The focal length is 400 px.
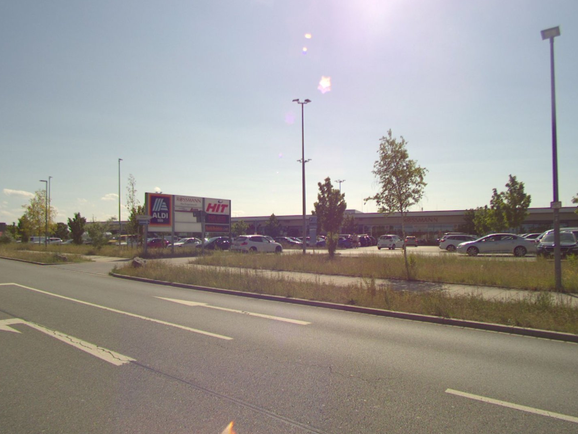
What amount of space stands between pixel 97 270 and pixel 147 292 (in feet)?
33.2

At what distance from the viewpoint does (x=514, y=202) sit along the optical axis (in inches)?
1291

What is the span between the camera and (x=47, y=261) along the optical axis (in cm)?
2272

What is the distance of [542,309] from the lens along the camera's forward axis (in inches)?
351

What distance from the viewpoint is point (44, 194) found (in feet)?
154

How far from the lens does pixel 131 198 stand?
3192 cm

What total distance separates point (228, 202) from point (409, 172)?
67.9 feet

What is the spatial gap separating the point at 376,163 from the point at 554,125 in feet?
21.2

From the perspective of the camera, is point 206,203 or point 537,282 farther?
point 206,203

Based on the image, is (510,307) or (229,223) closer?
(510,307)

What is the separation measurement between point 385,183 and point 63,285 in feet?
40.1

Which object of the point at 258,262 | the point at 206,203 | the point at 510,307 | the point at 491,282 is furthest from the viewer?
the point at 206,203

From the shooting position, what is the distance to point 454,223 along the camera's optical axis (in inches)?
3158

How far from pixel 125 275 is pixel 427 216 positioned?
230 feet

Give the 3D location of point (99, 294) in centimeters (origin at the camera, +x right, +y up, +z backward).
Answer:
(-518, -207, -1060)

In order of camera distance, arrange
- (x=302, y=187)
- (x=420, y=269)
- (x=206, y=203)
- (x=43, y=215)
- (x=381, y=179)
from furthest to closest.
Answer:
(x=43, y=215), (x=206, y=203), (x=302, y=187), (x=381, y=179), (x=420, y=269)

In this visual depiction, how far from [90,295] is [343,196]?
17632 mm

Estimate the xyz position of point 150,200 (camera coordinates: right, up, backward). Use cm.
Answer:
(-1016, 117, -2884)

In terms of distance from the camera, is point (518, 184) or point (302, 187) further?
point (518, 184)

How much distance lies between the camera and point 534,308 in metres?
8.92

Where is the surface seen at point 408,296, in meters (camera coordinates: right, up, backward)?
(3.00, -1.96, -10.35)

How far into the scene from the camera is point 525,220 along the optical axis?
107ft

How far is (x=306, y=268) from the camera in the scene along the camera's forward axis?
17.5 meters
